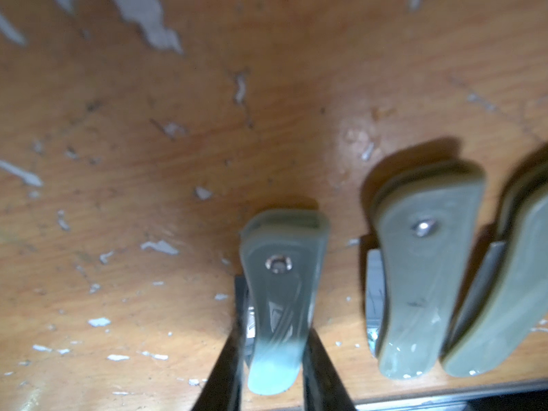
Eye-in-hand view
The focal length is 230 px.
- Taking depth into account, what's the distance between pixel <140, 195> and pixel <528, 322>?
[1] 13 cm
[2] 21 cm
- 1
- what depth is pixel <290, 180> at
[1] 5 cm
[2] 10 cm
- 1
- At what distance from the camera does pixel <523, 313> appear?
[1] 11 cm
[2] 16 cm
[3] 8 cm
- 3
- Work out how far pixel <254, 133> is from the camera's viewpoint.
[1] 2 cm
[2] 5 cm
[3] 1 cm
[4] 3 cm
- 2
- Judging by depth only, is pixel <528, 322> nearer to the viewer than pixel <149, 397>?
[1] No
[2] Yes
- 2
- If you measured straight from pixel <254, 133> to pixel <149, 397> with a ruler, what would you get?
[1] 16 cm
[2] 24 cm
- 1
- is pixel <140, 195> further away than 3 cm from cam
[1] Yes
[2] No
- 1
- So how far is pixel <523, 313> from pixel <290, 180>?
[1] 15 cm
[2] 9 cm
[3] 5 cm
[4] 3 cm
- 2
